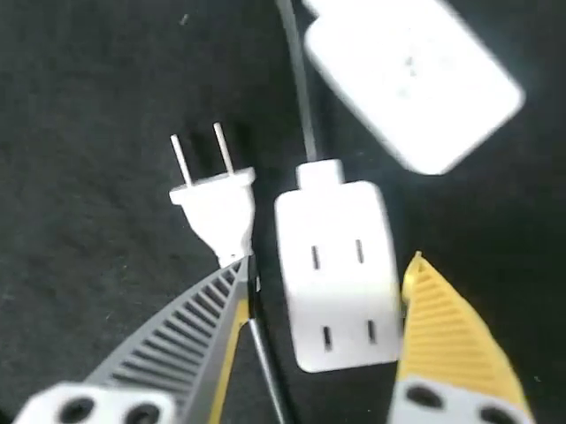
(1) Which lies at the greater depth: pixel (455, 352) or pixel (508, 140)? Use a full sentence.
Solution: As for pixel (455, 352) and pixel (508, 140), the farther away is pixel (508, 140).
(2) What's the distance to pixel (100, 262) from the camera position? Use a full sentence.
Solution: The distance between the lens and pixel (100, 262) is 13.5 cm.
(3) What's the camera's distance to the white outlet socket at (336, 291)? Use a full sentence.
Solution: From the lens, the white outlet socket at (336, 291) is about 10.8 cm away.
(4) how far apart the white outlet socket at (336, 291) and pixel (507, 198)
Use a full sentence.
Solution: The real-world distance between the white outlet socket at (336, 291) and pixel (507, 198) is approximately 6.5 cm.
